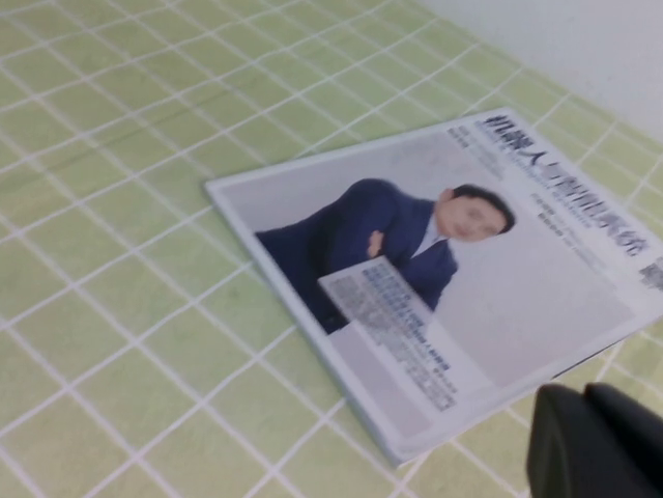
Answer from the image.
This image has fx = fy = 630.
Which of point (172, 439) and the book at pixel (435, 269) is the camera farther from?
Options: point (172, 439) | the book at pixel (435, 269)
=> the book at pixel (435, 269)
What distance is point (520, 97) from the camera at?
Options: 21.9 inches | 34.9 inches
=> 21.9 inches
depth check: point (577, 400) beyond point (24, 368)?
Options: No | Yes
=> No
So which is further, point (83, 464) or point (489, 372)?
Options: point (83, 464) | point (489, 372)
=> point (489, 372)
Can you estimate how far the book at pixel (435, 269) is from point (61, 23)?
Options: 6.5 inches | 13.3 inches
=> 13.3 inches
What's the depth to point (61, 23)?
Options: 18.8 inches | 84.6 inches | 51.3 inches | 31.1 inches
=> 18.8 inches
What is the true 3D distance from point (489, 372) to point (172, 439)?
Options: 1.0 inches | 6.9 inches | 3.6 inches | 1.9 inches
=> 6.9 inches
